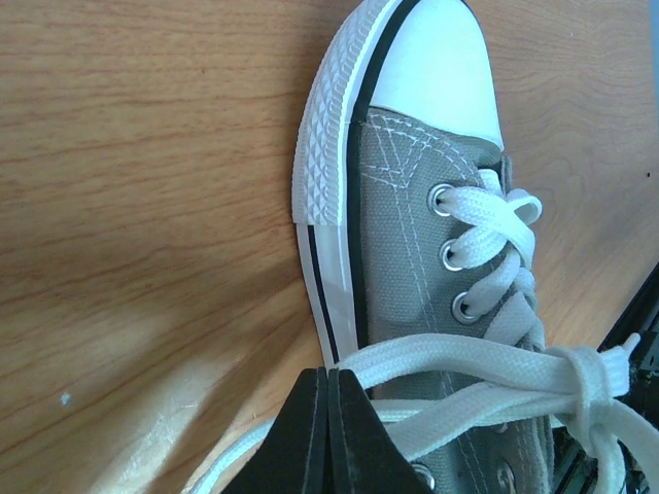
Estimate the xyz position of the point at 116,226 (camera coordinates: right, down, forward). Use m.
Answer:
(-0.052, -0.006, 0.100)

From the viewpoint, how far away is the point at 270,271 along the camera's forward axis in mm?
129

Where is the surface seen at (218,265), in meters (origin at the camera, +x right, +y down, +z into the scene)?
(-0.031, 0.005, 0.118)

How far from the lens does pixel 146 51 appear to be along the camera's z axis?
0.106m

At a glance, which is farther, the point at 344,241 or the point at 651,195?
the point at 651,195

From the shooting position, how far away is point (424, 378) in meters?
0.113

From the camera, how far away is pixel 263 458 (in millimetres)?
57

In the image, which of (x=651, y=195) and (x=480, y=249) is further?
(x=651, y=195)

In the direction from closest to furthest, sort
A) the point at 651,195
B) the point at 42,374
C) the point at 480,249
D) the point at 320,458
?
the point at 320,458 < the point at 42,374 < the point at 480,249 < the point at 651,195

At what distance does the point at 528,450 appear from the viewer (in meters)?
0.109

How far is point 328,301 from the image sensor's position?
12.7 centimetres

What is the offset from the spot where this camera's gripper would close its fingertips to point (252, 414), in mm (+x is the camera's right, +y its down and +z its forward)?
(-23, 17, 29)

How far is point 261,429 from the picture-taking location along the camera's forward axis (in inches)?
4.80

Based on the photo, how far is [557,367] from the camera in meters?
0.098

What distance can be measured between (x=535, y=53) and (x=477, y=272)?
22.4cm

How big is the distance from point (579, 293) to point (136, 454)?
321mm

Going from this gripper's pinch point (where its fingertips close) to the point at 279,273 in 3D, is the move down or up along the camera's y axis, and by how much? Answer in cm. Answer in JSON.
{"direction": "up", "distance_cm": 2.6}

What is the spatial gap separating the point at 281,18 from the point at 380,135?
0.192ft

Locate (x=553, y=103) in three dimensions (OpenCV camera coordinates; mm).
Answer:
(162, -103, 283)

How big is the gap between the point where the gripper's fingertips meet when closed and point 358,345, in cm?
2.8

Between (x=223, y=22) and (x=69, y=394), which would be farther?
(x=223, y=22)

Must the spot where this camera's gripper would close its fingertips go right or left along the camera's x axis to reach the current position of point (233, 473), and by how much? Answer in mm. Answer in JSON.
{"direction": "left", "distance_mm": 28}

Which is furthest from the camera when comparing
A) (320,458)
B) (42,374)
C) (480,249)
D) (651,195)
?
(651,195)

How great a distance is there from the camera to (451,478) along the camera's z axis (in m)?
0.114

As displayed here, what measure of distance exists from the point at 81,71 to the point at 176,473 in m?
0.106

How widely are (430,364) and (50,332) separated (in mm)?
91

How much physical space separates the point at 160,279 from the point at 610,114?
426 millimetres
